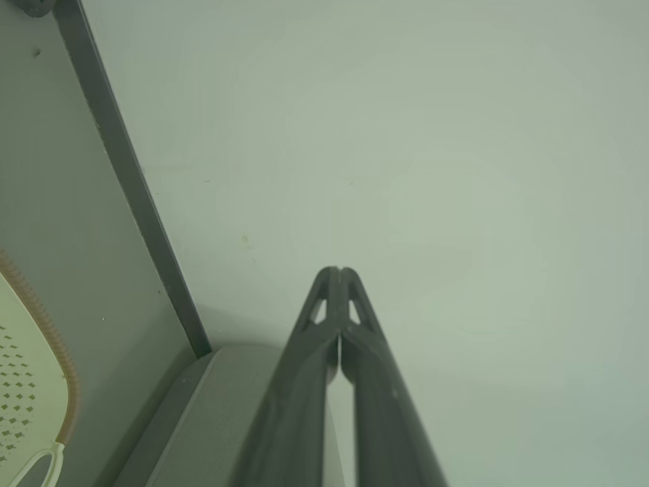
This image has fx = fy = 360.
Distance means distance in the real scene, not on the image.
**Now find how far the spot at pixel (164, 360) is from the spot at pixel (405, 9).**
Taking depth into account, the spot at pixel (405, 9) and the spot at pixel (164, 360) are 80.1 cm apart.

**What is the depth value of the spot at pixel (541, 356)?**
The camera is separated from the spot at pixel (541, 356) by 74.2 cm.

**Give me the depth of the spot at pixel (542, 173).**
The spot at pixel (542, 173) has a depth from the camera of 57.0 cm.

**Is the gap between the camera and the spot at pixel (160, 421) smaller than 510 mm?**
No.

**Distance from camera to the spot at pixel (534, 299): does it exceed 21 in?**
Yes.

